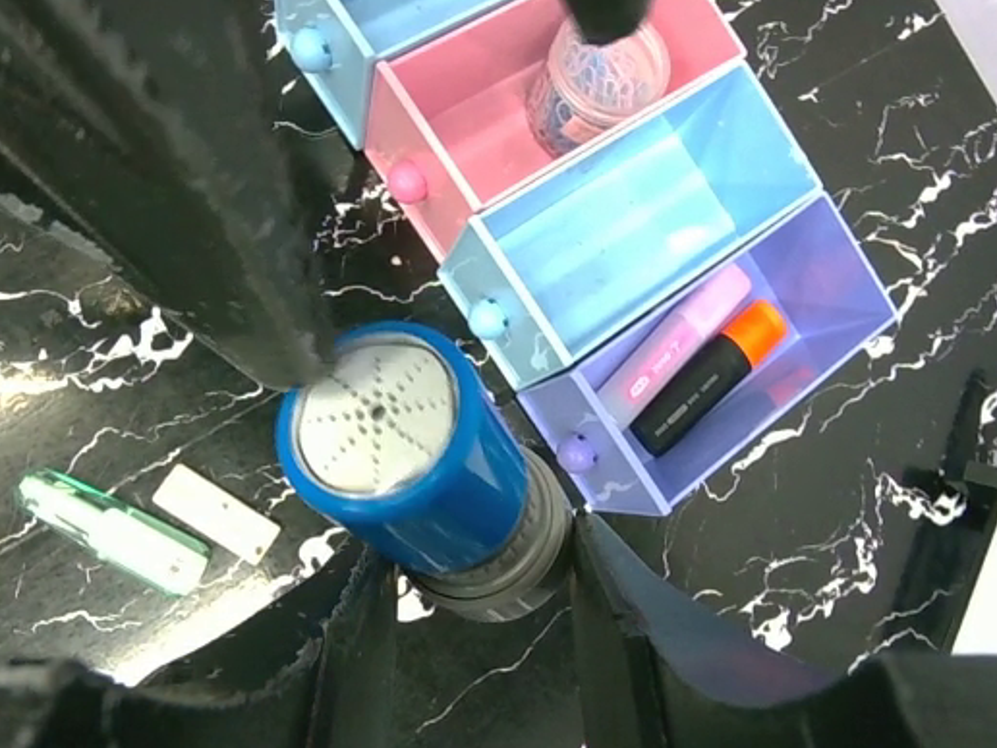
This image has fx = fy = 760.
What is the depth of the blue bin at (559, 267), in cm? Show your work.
True size ≈ 18.1 cm
Edges: (473, 322), (784, 124)
Size in pixels = √((784 - 473)² + (322 - 124)²) = 369 px
Depth = focal length × true size / size in pixels = 760 × 18.1 / 369 = 37.3 cm
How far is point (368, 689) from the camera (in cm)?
10.2
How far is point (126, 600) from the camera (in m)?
0.335
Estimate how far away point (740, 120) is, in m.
0.381
